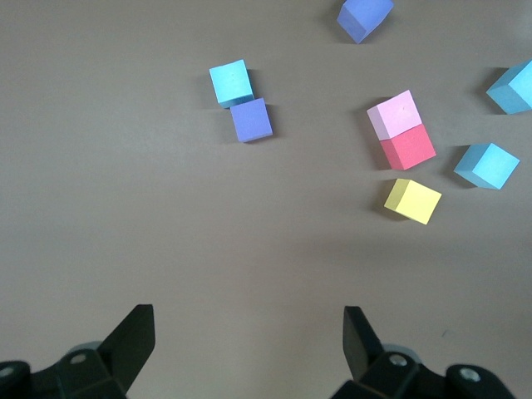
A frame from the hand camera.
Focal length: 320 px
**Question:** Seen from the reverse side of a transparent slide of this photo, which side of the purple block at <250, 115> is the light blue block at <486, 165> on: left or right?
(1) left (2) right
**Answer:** (1)

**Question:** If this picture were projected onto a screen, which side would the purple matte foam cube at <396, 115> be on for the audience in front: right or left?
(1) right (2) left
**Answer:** (1)

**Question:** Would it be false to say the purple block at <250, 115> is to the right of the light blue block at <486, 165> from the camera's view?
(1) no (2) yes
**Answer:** (2)

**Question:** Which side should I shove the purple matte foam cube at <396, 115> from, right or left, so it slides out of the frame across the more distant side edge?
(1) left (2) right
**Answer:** (2)

